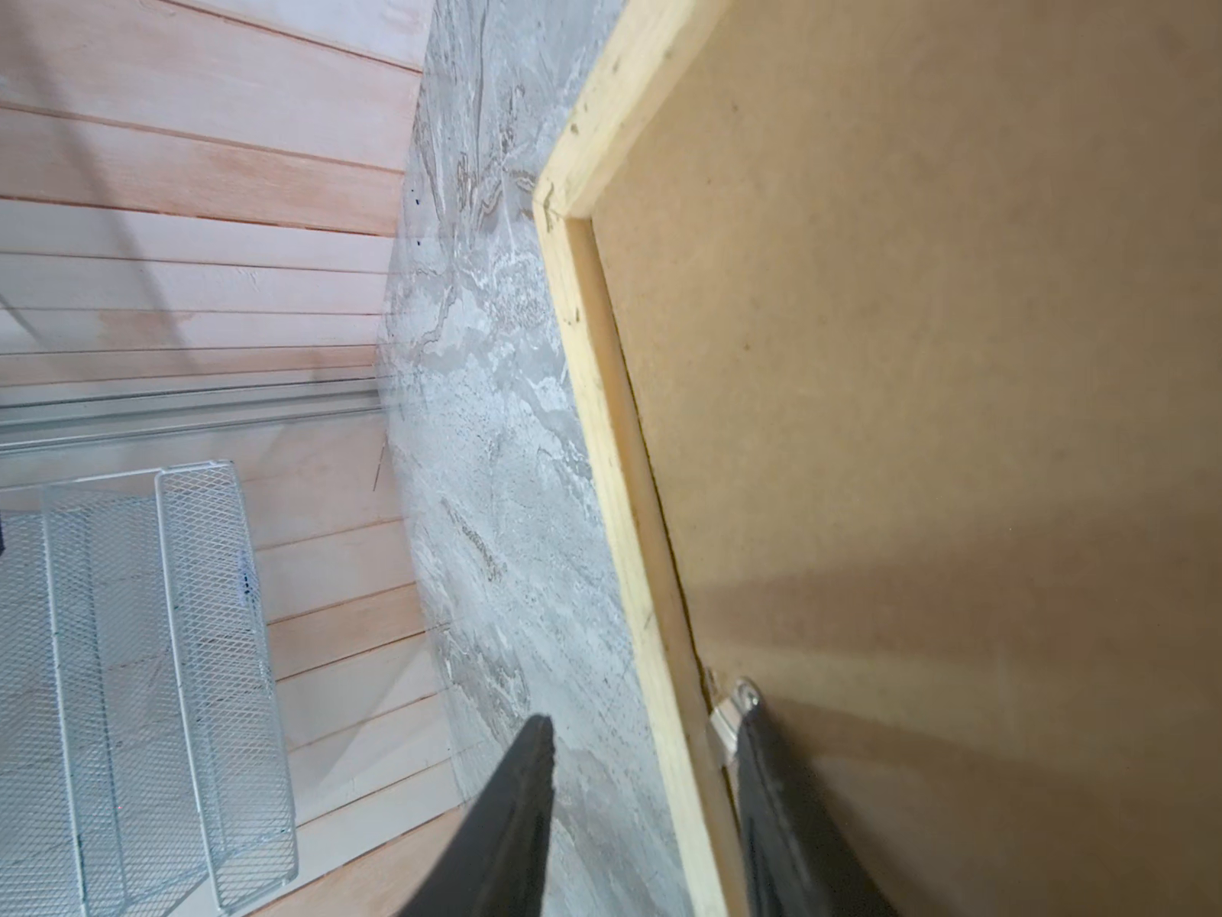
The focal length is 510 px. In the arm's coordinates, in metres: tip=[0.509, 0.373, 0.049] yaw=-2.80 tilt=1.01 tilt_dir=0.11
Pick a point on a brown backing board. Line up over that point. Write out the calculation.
Brown backing board: at (1009, 269)
Going straight down, the gripper lands at: (685, 719)
Error right in the image ≈ 0.040 m
Error up in the image ≈ 0.076 m
Image right, in the arm's axes = (cos(yaw), sin(yaw)) = (cos(-2.80), sin(-2.80)) = (-0.942, -0.335)
Image up, in the arm's axes = (-sin(yaw), cos(yaw)) = (0.335, -0.942)
Move = error right * image right + error up * image up = 0.040 * (-0.942, -0.335) + 0.076 * (0.335, -0.942) = (-0.012, -0.085) m
Target = tip + move = (0.509, 0.373) + (-0.012, -0.085) = (0.497, 0.288) m
Distance to move = sqrt((-0.012)^2 + (-0.085)^2) = 0.086 m
Lined up before moving (within 0.02 m)? 0.086 >= 0.02, so no
